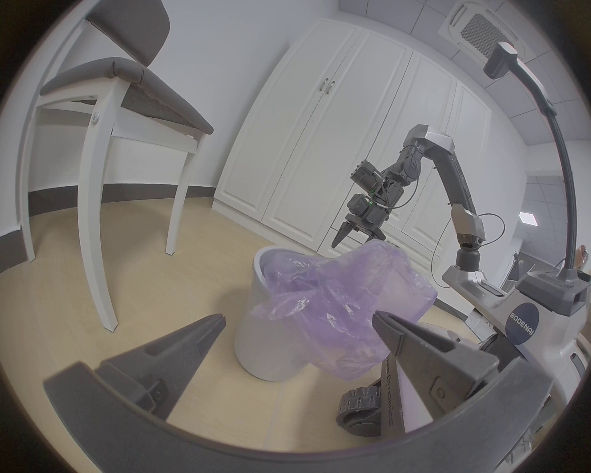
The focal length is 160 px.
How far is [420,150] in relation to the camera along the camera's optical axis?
29.6 cm

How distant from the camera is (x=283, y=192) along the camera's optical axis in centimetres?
93.6

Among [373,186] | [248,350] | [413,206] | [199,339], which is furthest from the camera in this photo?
[413,206]

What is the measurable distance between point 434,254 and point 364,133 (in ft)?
2.861

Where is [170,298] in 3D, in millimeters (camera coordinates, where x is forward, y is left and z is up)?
(339, 326, -162)

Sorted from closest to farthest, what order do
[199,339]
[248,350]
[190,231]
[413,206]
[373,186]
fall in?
1. [199,339]
2. [248,350]
3. [373,186]
4. [190,231]
5. [413,206]

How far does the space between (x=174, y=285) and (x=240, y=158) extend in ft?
2.783

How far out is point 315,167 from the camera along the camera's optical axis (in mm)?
871

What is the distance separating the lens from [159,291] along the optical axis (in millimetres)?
335

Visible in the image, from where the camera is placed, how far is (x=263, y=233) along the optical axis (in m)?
1.027

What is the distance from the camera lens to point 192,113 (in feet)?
0.741

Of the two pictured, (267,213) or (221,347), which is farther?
(267,213)

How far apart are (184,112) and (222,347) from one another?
0.486m

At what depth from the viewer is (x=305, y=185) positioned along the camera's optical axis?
90.5cm

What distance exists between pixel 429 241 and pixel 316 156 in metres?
0.883

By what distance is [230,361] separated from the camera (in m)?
0.281

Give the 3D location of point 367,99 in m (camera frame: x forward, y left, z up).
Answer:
(0.717, -0.436, 0.827)

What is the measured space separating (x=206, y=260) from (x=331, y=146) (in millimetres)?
862

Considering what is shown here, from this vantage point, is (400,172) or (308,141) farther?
(308,141)

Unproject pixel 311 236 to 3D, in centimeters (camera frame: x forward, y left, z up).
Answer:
(96.5, -10.2, 0.1)

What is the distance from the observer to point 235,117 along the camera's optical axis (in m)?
1.015

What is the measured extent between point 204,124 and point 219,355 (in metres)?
0.533

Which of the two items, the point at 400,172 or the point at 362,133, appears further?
the point at 362,133
